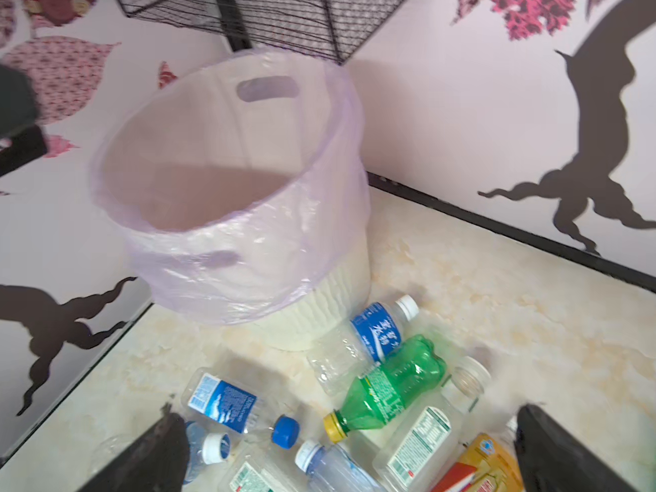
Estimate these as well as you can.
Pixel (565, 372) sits 0.408 meters from the camera.
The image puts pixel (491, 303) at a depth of 0.479 meters.
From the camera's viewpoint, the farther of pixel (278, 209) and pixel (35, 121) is pixel (278, 209).
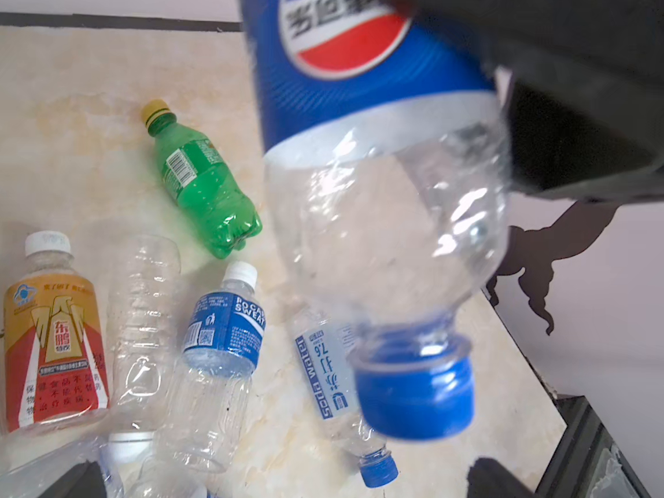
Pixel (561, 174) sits 0.120 meters from the camera.
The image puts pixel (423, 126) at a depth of 0.077 meters.
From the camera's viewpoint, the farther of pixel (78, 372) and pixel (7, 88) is pixel (7, 88).
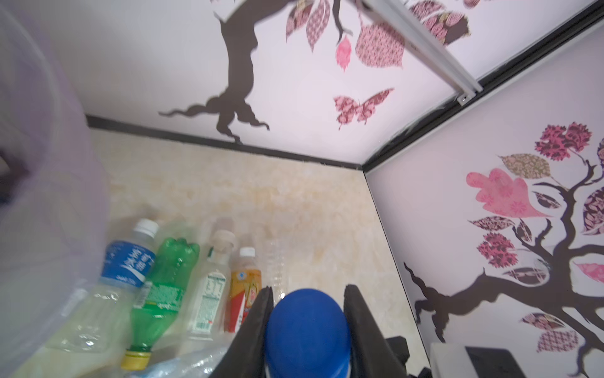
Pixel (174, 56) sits 0.371 meters from the camera.
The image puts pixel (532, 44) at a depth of 0.529 meters.
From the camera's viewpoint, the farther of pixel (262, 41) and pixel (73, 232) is pixel (262, 41).
